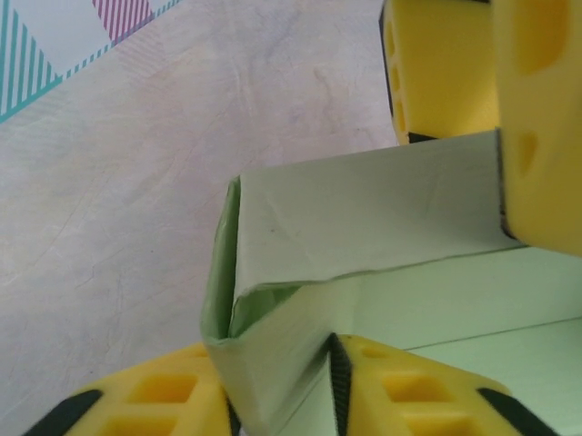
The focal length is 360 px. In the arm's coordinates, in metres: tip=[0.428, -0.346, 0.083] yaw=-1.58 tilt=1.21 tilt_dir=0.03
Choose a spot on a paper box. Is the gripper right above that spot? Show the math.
Paper box: at (364, 219)
Where the gripper would land: (288, 354)
Error right in the image ≈ 0.020 m
Error up in the image ≈ 0.012 m
Image right, in the arm's axes = (cos(yaw), sin(yaw)) = (cos(-1.58), sin(-1.58)) = (-0.009, -1.000)
Image up, in the arm's axes = (-sin(yaw), cos(yaw)) = (1.000, -0.009)
Move = error right * image right + error up * image up = 0.020 * (-0.009, -1.000) + 0.012 * (1.000, -0.009) = (0.012, -0.020) m
Target = tip + move = (0.428, -0.346) + (0.012, -0.020) = (0.440, -0.366) m
Distance to move = sqrt(0.012^2 + (-0.020)^2) = 0.023 m
Lined up (within 0.02 m)? 0.023 >= 0.02, so no
